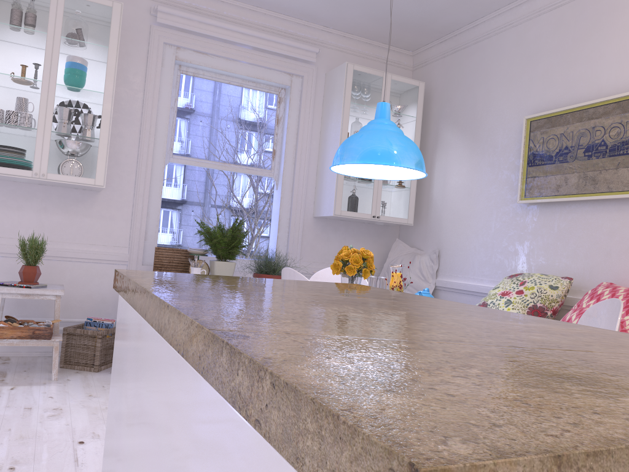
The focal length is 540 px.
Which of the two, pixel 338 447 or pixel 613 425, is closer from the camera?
pixel 338 447

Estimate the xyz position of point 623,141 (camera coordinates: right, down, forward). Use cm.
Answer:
(182, -56, 322)

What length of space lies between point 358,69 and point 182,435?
14.6 feet

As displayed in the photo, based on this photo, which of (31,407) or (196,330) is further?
(31,407)

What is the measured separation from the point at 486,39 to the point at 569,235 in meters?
1.85

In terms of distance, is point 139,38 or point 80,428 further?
point 139,38

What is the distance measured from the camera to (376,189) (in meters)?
4.74

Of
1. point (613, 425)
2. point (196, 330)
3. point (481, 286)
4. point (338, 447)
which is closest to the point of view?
point (338, 447)

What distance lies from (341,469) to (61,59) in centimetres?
401

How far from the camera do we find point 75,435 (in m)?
2.47

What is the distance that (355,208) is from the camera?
4.65 metres

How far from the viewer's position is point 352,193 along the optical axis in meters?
4.64

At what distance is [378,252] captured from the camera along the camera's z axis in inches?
206

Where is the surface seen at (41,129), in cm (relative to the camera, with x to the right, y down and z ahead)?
(-181, -71, 361)

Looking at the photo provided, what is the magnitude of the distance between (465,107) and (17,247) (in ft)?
12.0

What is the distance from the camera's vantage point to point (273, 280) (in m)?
1.35

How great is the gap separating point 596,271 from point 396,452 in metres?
3.58

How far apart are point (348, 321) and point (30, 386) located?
311cm

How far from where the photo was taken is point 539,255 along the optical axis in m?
3.78

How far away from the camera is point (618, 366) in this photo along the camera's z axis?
501 mm

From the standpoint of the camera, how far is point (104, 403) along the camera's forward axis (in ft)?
9.73

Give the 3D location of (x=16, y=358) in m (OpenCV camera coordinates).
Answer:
(-2.07, 0.85, 3.79)

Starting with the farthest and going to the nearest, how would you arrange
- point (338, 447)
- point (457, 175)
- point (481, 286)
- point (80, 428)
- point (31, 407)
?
point (457, 175)
point (481, 286)
point (31, 407)
point (80, 428)
point (338, 447)
